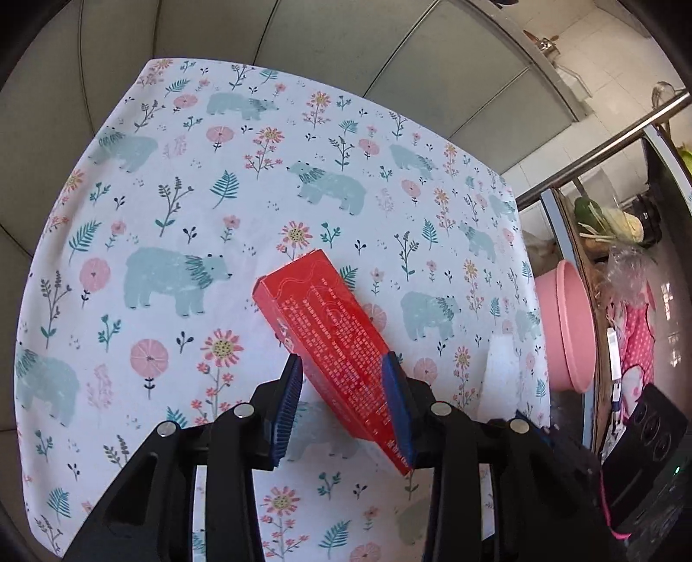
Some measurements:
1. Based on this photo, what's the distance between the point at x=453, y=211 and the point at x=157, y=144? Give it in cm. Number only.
28.6
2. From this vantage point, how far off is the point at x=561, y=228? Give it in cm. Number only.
46.7
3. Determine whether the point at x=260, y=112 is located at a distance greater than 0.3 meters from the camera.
No.
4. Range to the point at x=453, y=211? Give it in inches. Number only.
10.3
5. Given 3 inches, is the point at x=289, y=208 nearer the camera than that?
No.
